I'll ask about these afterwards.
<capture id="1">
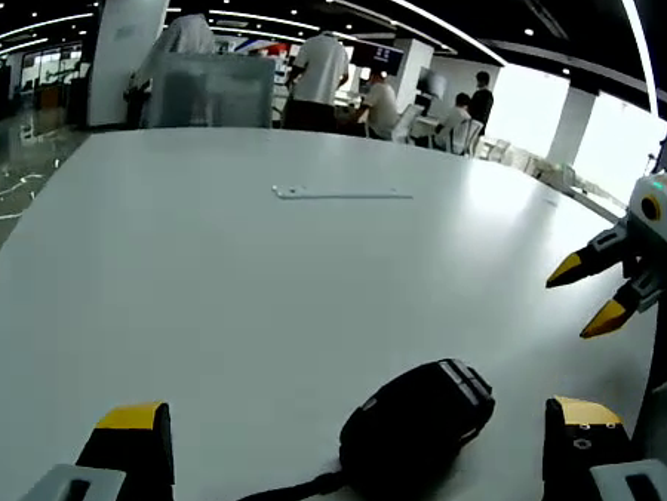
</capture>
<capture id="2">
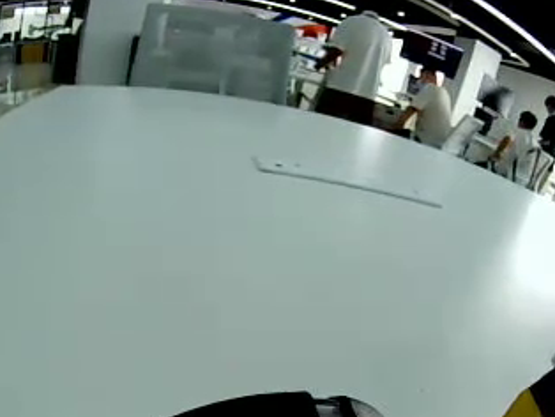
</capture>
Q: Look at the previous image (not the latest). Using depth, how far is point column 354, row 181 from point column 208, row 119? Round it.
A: 26 in.
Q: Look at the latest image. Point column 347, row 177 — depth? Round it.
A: 21 in.
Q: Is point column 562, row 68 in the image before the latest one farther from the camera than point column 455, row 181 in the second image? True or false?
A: True.
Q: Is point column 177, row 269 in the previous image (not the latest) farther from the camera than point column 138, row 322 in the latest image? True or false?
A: True.
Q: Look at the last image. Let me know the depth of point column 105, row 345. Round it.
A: 7 in.
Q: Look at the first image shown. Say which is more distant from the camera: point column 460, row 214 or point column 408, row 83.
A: Point column 408, row 83.
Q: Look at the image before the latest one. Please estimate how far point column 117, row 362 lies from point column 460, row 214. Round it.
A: 25 in.
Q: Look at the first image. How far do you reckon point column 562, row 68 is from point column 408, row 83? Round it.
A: 125 in.
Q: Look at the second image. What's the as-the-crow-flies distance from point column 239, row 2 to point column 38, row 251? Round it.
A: 273 in.
